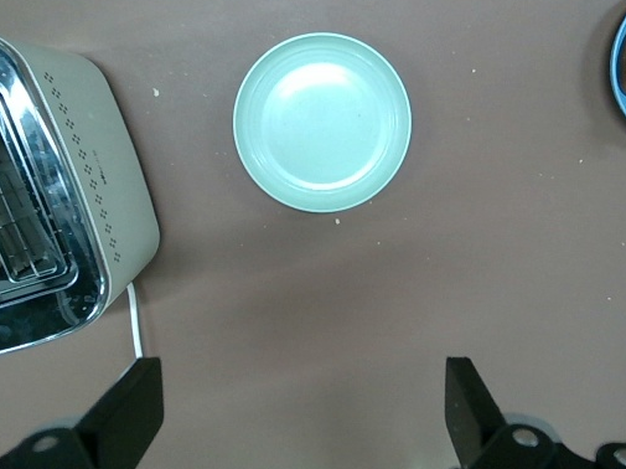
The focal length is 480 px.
Query: Seen from the wrist camera, if the arm fetches the toaster and brings it back to the gripper's starting point, is the trip back a move to the left?
Result: no
Query: In the camera image, which side of the toaster, left or right, is the one farther from the gripper?
Result: left
